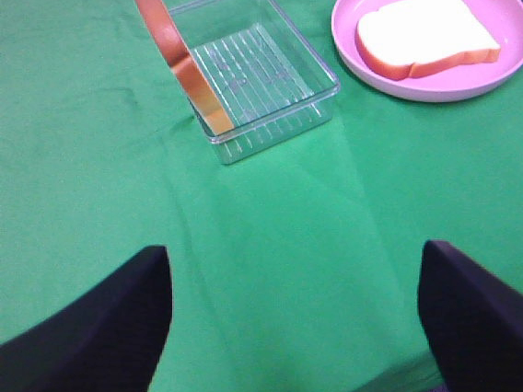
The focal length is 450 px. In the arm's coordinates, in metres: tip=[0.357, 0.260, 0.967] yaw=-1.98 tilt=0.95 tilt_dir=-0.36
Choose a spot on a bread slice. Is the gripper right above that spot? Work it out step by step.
Bread slice: pixel (420, 37)
Going straight down, the gripper lands at: (305, 388)
Gap right in the image ≈ 0.125 m
Gap up in the image ≈ 0.329 m
Image right, in the arm's axes = (cos(yaw), sin(yaw)) = (cos(-1.98), sin(-1.98)) = (-0.398, -0.917)
Image up, in the arm's axes = (-sin(yaw), cos(yaw)) = (0.917, -0.398)
Move = gap right * image right + gap up * image up = 0.125 * (-0.398, -0.917) + 0.329 * (0.917, -0.398) = (0.252, -0.246) m
New position = tip + move = (0.357, 0.260) + (0.252, -0.246) = (0.609, 0.014) m
Length of the move = sqrt(0.252^2 + (-0.246)^2) = 0.352 m
Lined up (within 0.02 m)? 0.352 >= 0.02, so no
